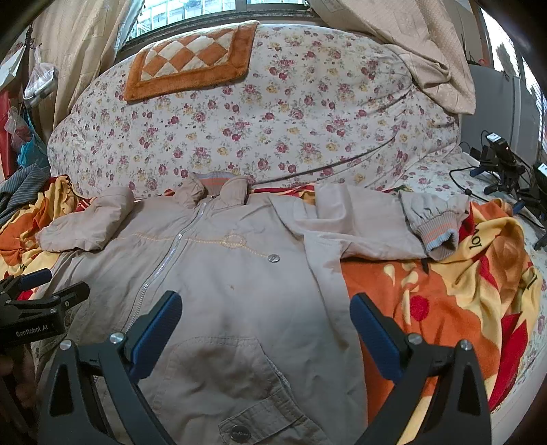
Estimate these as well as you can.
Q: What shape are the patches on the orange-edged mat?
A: Diamonds
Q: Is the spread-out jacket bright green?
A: No, the jacket is greyish beige.
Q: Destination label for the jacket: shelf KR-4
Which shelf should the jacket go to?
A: Shelf KR-4
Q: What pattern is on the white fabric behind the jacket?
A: Floral
Q: Estimate the camera's range to the spot seen at (256,113).
A: 47.8 centimetres
